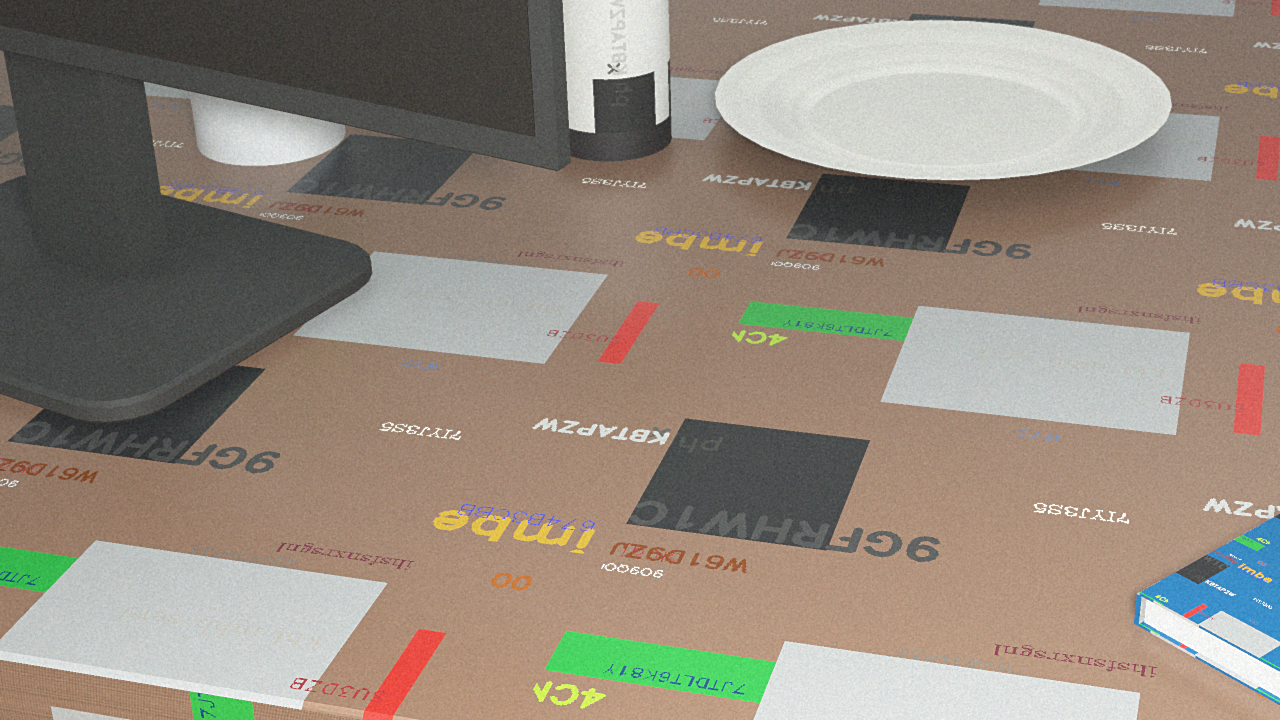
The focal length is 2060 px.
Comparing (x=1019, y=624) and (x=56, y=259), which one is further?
(x=56, y=259)

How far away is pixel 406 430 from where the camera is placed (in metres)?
0.79

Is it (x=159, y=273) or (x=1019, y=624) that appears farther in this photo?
(x=159, y=273)

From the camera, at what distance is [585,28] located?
992mm

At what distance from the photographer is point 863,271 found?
901mm

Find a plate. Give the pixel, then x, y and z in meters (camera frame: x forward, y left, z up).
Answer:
(943, 100), at (1.071, -0.158, 0.135)

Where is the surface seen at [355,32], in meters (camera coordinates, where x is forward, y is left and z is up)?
(0.749, 0.103, 0.119)

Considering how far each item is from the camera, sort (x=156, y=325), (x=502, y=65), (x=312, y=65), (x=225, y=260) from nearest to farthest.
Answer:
(x=502, y=65)
(x=312, y=65)
(x=156, y=325)
(x=225, y=260)

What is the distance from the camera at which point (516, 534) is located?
72.1cm

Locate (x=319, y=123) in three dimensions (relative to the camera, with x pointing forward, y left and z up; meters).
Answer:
(1.037, 0.161, 0.119)

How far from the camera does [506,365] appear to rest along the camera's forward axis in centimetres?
83.4

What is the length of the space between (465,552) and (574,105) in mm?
360

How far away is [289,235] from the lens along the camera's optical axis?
0.93 m

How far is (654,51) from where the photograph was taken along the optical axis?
1.01m

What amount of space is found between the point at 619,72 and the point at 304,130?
163 millimetres

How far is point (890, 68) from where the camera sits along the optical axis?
1111 mm

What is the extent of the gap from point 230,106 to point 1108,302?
17.30 inches

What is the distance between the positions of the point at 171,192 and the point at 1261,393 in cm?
52.2
